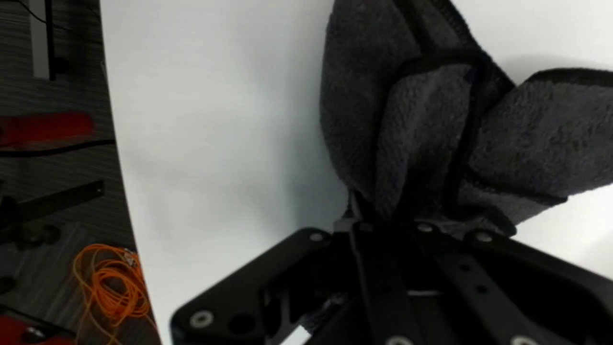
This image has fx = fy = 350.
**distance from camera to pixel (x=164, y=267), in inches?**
Around 10.3 in.

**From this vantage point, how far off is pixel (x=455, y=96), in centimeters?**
Estimated at 14.6 cm.

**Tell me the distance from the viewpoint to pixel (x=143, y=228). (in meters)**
Approximately 0.259 m.

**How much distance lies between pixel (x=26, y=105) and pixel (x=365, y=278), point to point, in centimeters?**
I get 151.8 cm.

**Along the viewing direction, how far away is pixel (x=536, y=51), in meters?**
The camera is 0.171 m from pixel (x=536, y=51).

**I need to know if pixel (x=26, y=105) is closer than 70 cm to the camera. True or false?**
False

